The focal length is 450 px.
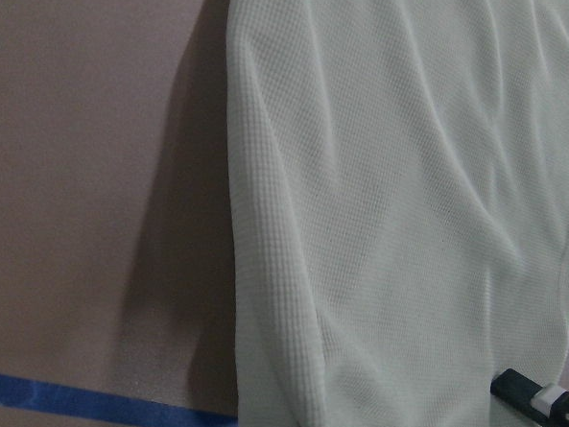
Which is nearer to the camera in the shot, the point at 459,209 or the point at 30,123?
the point at 30,123

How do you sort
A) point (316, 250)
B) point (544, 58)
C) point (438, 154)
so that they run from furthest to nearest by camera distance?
point (544, 58)
point (438, 154)
point (316, 250)

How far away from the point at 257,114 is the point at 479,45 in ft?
0.572

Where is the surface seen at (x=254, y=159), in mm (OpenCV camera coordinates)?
(-11, -20, 166)

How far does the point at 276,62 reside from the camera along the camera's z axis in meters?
0.187

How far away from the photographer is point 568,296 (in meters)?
0.349

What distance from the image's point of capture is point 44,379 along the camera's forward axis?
0.500 ft

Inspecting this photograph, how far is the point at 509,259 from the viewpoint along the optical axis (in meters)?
0.299

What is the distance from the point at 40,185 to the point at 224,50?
88mm

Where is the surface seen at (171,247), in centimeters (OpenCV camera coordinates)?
(-4.4, 1.3, 17.5)

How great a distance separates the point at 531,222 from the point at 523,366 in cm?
10.4

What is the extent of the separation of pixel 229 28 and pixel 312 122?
0.053 metres

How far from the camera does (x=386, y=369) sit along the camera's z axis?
23.7 centimetres

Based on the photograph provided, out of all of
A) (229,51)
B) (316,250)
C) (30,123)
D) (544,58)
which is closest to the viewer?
(30,123)

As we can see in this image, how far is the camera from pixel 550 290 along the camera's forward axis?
0.334m

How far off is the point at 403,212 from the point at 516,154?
0.378 feet

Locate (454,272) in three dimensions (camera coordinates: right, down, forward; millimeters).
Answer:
(103, 36, 270)

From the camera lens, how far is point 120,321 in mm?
165

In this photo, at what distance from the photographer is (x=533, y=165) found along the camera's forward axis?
1.025 feet

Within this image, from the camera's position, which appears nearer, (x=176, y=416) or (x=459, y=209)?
(x=176, y=416)

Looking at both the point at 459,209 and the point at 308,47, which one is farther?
the point at 459,209

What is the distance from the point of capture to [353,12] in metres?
0.217

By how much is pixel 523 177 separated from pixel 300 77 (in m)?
0.195
